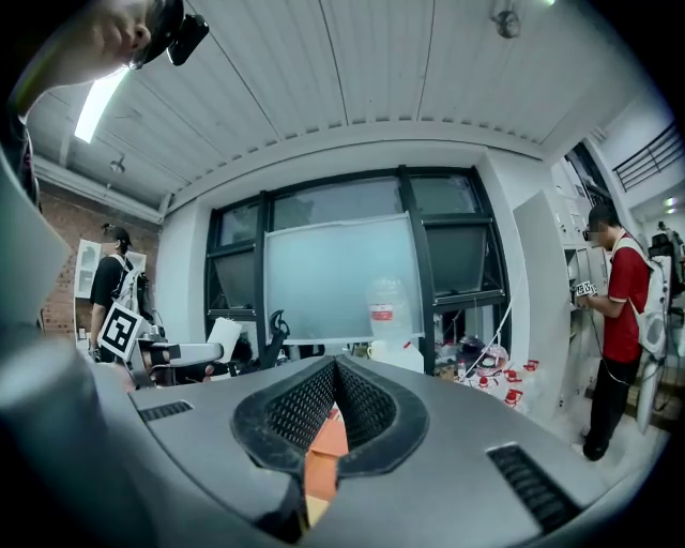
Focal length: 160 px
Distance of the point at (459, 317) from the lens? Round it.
1.7 m

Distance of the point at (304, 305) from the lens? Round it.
1.6 m

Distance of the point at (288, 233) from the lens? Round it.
1.7 m

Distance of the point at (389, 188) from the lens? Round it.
1.6 m

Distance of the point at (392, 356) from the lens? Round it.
0.9 m

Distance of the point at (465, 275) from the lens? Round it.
1.5 m

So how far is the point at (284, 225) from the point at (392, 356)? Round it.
1.7 m

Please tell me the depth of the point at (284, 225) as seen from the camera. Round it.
1.8 m

